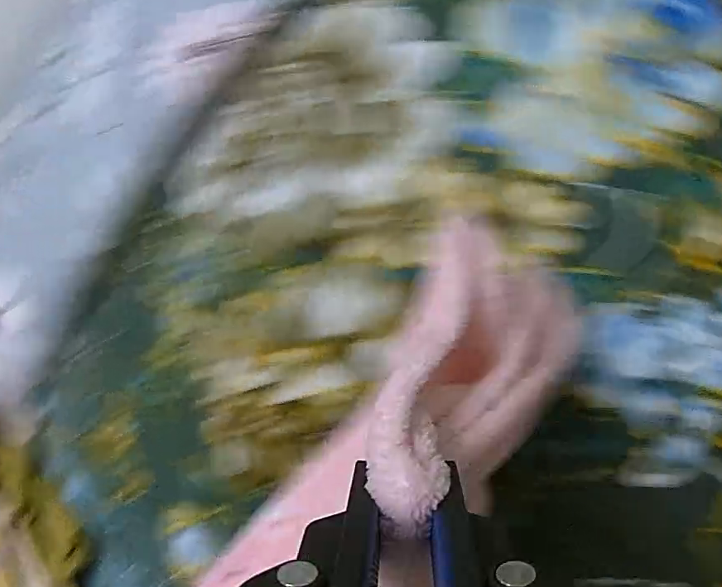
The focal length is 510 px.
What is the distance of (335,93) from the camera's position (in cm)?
38.8

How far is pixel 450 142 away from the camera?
1.062 feet

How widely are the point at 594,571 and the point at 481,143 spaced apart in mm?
263

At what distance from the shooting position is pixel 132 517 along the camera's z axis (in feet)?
1.37

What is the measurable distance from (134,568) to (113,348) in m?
0.22

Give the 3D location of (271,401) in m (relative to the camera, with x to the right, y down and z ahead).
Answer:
(-0.064, 0.076, 0.353)

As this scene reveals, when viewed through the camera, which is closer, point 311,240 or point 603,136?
point 603,136

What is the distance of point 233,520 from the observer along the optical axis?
13.71 inches

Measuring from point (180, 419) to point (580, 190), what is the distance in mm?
349

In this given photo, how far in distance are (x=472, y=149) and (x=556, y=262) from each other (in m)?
0.10

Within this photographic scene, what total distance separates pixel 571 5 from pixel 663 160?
14.1 centimetres

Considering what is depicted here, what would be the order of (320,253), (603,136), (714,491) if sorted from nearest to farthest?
(714,491) < (603,136) < (320,253)

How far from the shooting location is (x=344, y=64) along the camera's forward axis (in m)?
0.39

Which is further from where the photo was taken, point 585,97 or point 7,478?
point 7,478

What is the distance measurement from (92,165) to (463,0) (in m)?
0.41

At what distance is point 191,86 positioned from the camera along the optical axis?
0.44m

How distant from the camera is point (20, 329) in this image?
0.50 metres

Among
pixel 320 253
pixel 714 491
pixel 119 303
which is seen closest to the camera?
pixel 714 491

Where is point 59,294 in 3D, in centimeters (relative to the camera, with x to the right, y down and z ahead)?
(-33.2, -0.5, 48.9)

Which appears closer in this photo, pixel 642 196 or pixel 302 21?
pixel 642 196

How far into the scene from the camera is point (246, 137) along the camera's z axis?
1.405ft

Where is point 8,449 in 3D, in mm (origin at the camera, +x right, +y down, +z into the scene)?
(-453, 186, 511)

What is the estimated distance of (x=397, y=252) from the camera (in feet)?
1.07
